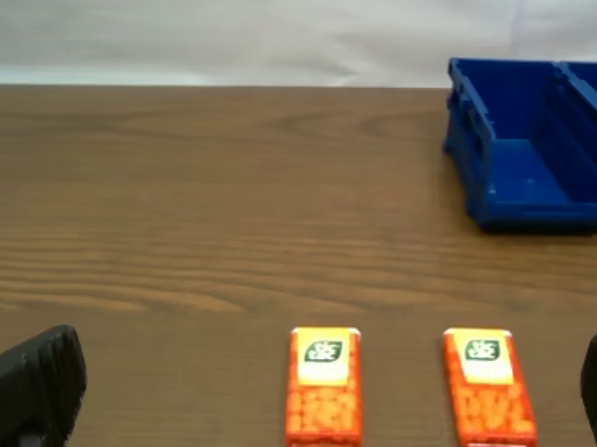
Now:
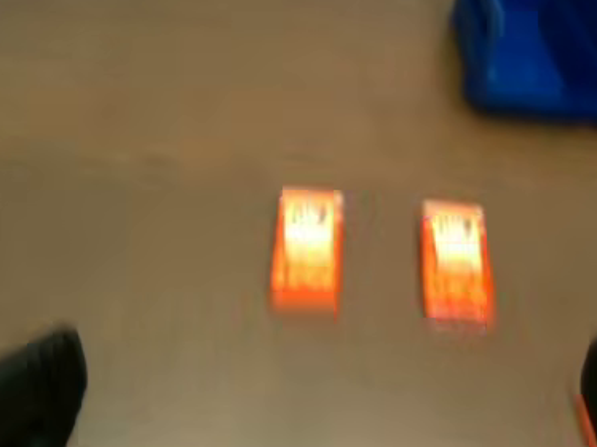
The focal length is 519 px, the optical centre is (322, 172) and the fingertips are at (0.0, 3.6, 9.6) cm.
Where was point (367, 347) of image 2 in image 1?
out of view
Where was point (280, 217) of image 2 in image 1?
[292, 355]
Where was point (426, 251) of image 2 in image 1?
[454, 375]
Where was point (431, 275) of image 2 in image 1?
[463, 402]
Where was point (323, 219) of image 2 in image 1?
[338, 352]
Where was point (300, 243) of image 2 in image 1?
[315, 380]
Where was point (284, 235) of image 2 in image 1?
[298, 373]
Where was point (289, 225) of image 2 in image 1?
[302, 362]
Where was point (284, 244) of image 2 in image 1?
[298, 383]
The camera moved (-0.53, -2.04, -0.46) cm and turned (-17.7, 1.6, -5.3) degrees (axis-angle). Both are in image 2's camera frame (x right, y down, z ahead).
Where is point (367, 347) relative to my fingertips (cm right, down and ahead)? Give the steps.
Match in image 1: out of view, so can't triangulate
Depth ~ 26.9 cm
Right of the camera = (x - centre x) * depth / focal length = (367 - 322) * 26.9 / 519 = 2.3 cm
Down from the camera = (y - centre y) * depth / focal length = (347 - 172) * 26.9 / 519 = 9.1 cm
Offset = (right, down, depth) - fingertips = (2.3, 9.1, 26.9) - (0.0, 3.6, 9.6) = (2.3, 5.5, 17.3) cm
Would the fingertips close on that exact spot? no
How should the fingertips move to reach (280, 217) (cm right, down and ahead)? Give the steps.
Match in image 1: (292, 355)
Lens distortion: small
Without the rotation = (292, 355) rotated by (17.7, -1.6, 5.3) degrees = (271, 184)
Parallax in y = 184 - 217 = -33 px
Pixels from centre = 184 - 172 = 12 px
Depth = (focal length * move down - pixels from centre * move ahead) / parallax = (519 * (-2.04) - 12 * (-0.46)) / (-33) = (-1058.76 - (-5.52)) / (-33) = -1053.24 / (-33) = 31.9 cm
Right of the camera = (x - centre x) * depth / focal length = (280 - 322) * 31.9 / 519 = -2.6 cm
Down from the camera = (y - centre y) * depth / focal length = (217 - 172) * 31.9 / 519 = 2.8 cm
Offset = (right, down, depth) - fingertips = (-2.6, 2.8, 31.9) - (0.0, 3.6, 9.6) = (-2.6, -0.8, 22.3) cm
Would the fingertips close on that exact spot? no
